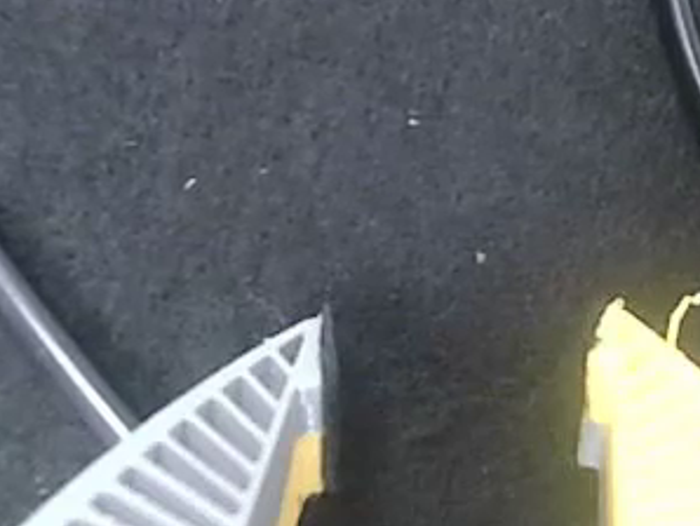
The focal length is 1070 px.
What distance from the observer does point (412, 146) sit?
134mm

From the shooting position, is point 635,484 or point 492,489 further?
point 492,489

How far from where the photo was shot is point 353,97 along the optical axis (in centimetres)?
13.3

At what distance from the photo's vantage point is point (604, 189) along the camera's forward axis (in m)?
0.137

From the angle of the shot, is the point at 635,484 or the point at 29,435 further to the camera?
the point at 29,435

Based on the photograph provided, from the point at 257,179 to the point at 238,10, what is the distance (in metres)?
0.021

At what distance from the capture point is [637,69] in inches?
5.39

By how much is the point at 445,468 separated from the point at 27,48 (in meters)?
0.072

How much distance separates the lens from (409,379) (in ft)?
0.442

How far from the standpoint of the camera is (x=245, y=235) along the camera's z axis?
0.436 feet

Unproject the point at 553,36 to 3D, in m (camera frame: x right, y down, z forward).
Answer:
(0.026, -0.029, 0.136)

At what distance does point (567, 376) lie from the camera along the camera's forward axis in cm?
13.7

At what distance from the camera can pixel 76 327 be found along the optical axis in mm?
131

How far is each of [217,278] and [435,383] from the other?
0.030 metres

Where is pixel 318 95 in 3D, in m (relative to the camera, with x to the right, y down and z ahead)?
(-0.004, -0.021, 0.133)

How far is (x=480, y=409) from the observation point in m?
0.136

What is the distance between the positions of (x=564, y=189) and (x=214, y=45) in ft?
0.157

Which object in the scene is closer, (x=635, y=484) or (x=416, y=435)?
(x=635, y=484)

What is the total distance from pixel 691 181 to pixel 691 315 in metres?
0.018

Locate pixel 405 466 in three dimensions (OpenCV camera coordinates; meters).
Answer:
(0.007, 0.025, 0.135)
